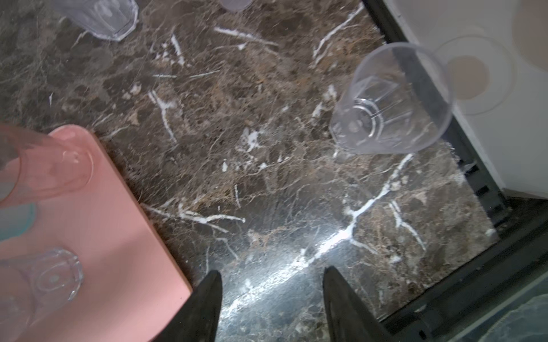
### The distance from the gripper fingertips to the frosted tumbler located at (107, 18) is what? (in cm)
31.3 cm

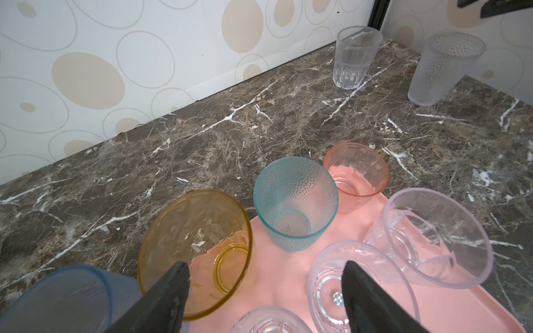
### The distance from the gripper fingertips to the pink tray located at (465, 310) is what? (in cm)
26.8 cm

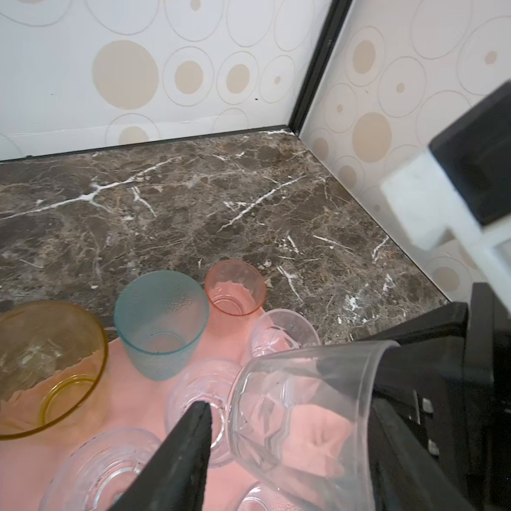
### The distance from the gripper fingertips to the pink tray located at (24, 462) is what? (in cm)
31.2 cm

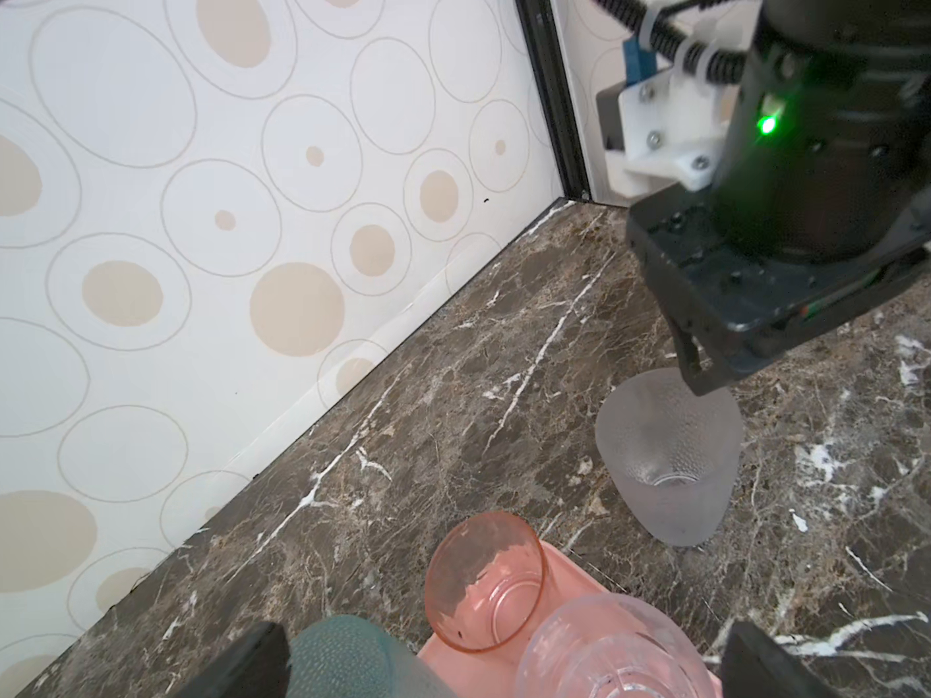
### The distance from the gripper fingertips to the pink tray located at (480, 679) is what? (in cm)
23.2 cm

